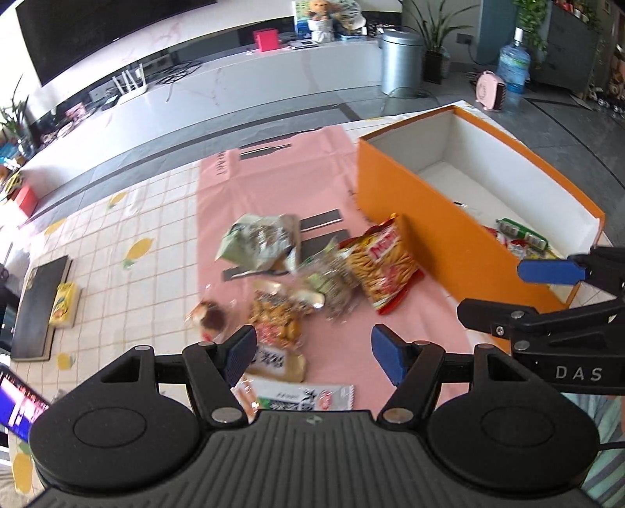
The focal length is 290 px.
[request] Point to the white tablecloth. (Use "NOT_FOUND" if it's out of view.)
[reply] (129, 234)
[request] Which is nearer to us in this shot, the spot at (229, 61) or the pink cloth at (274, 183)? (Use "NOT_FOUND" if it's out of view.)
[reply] The pink cloth at (274, 183), it seems.
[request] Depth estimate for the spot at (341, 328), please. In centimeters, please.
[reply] Somewhere near 31.4 cm.
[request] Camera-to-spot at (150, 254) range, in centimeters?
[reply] Somewhere near 40.0 cm.
